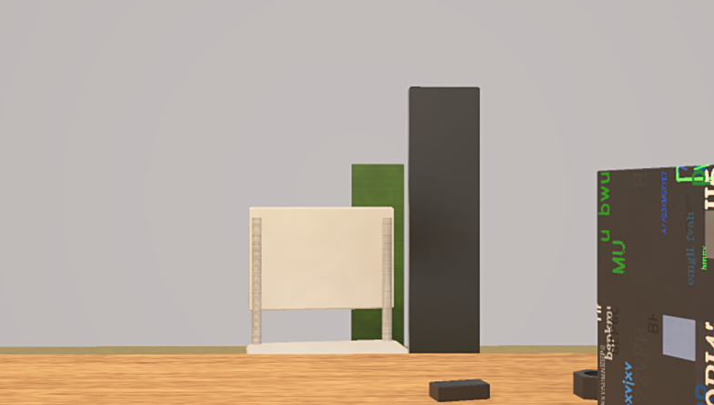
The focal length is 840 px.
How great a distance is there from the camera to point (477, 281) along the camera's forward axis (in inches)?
78.65

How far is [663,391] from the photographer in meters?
0.541

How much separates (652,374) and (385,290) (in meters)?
1.918

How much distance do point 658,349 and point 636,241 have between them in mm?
72

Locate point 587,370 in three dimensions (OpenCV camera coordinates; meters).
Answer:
(0.217, 0.158, 0.795)

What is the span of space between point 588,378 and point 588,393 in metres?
0.013

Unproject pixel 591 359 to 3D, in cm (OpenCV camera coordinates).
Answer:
(26.7, 17.9, 96.1)

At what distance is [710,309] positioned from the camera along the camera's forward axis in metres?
0.506

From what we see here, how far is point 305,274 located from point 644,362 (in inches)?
75.09

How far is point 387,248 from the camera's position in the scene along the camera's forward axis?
245.8cm

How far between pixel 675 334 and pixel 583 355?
467 millimetres

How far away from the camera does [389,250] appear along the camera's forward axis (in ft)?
8.072

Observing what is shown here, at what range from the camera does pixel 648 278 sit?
55.3 centimetres

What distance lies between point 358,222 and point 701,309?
1.956m

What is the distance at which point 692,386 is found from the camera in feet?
1.703

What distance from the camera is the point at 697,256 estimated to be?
0.515 metres

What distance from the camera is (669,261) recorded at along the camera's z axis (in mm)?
536

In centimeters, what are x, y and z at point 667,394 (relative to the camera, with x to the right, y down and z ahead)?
(19.8, 12.2, 53.8)
